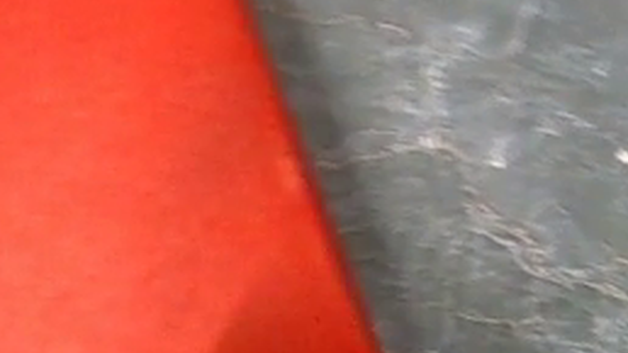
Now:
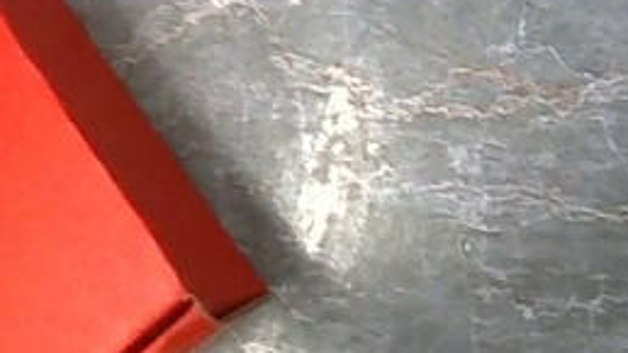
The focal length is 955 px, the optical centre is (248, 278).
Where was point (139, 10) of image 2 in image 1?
[350, 126]
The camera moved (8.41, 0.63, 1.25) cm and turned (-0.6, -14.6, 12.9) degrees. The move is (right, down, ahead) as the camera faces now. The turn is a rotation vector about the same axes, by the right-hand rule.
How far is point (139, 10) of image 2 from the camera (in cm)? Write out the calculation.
In image 1: (350, 126)
Lens distortion: small
Without the rotation = (350, 126) rotated by (0.6, 14.6, -12.9) degrees = (566, 58)
Parallax in x = 566 - 139 = 427 px
Pixels from centre = 566 - 248 = 318 px
Depth = (focal length × move right - pixels from centre × move ahead) / parallax = (955 × 8.41 - 318 × 1.25) / 427 = (8031.55 - 397.5) / 427 = 7634.05 / 427 = 17.9 cm
